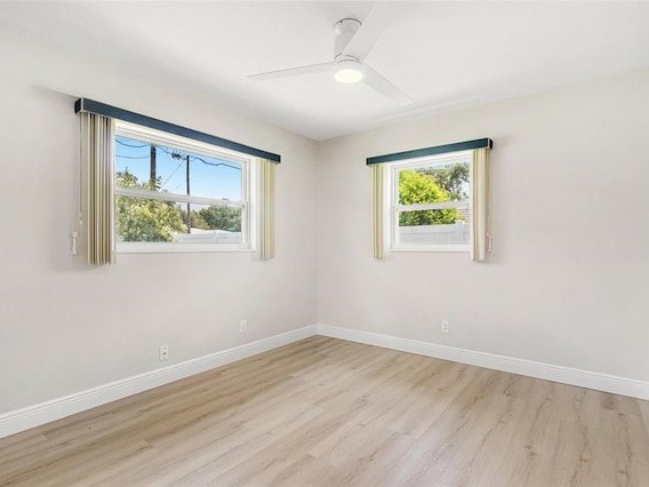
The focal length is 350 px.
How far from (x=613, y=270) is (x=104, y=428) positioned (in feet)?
13.0

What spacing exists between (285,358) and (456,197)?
8.26 ft

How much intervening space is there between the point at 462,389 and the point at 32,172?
11.7 feet

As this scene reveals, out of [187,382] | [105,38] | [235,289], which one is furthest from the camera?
[235,289]

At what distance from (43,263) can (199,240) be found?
1.24 m

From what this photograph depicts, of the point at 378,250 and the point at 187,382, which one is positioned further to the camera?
the point at 378,250

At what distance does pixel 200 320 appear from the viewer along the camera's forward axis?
342cm

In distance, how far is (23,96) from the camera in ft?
7.90

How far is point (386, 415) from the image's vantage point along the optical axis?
2.49 metres

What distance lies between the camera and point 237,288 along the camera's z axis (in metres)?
3.77

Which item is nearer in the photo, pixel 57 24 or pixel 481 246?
pixel 57 24

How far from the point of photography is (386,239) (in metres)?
4.16

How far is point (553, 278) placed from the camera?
3.04 meters

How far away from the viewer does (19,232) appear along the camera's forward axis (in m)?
2.38

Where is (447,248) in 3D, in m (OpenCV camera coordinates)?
(1.31, 0.06, 3.69)

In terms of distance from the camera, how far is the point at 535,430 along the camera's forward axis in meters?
2.23

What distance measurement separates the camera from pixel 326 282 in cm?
471

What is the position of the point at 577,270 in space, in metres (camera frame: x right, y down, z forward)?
(2.18, 0.23, 2.93)

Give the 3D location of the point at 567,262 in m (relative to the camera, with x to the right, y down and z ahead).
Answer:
(2.13, 0.17, 2.98)

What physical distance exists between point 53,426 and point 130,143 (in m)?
2.15

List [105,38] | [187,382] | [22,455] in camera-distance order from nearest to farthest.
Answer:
[22,455], [105,38], [187,382]

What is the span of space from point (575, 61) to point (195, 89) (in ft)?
10.4
